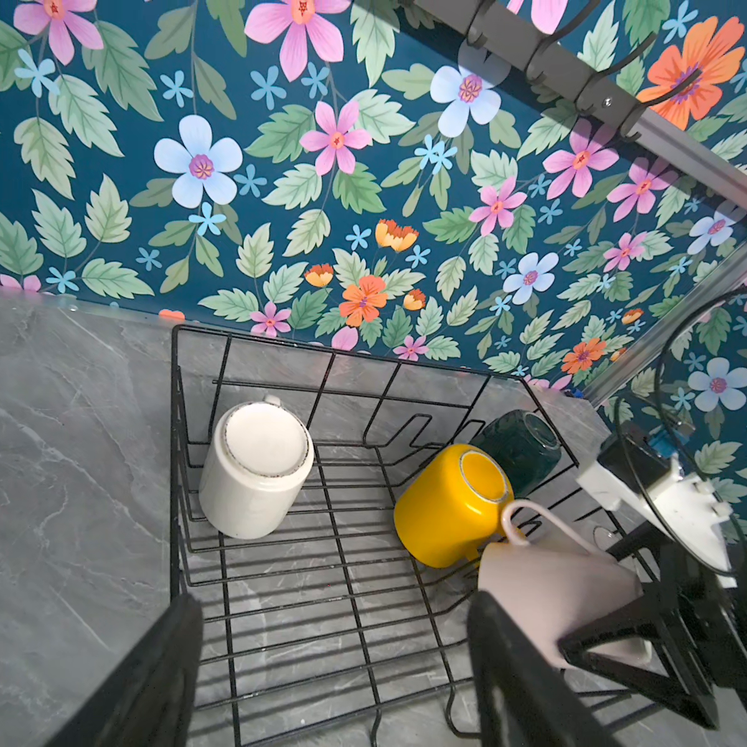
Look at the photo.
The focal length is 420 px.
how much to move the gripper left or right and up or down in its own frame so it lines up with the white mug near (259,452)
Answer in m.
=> 0.064 m to the left, 0.108 m down
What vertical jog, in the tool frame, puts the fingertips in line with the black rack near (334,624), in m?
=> 0.258 m down
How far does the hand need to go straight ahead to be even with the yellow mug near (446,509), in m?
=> around 0.221 m
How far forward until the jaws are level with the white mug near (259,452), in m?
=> around 0.202 m
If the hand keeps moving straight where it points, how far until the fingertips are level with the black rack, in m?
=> around 0.172 m
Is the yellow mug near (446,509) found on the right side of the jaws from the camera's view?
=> yes
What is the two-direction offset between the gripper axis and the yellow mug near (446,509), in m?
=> 0.094 m to the right, 0.181 m down
